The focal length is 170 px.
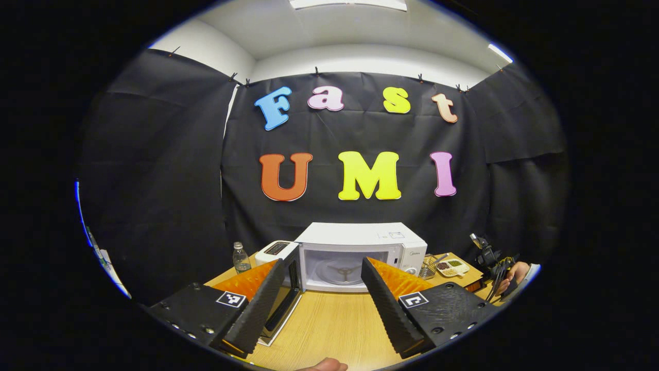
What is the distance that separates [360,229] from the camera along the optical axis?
591 mm

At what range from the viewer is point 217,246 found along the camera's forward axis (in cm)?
78.6

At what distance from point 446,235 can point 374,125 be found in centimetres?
82.3

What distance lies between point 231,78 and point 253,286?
1.383 metres

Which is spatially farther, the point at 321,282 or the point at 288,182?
the point at 288,182

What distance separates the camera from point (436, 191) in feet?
2.458

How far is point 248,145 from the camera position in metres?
0.874

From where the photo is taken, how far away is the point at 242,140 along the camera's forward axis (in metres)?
0.874

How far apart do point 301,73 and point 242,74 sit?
0.516m

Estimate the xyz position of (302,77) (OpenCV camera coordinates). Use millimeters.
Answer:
(-157, -830, 851)

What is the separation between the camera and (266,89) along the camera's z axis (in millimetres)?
867

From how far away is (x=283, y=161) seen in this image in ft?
2.838

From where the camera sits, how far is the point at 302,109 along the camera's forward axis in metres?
0.855

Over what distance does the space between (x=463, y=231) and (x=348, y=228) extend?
751 millimetres

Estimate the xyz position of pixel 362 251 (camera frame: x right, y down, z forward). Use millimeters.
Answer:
(98, 201, 417)

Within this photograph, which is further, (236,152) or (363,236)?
(236,152)

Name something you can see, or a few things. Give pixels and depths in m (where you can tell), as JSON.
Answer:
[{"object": "white microwave", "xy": [360, 247], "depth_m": 0.413}, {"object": "water bottle", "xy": [239, 257]}, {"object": "white toaster-like box", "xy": [275, 250]}]
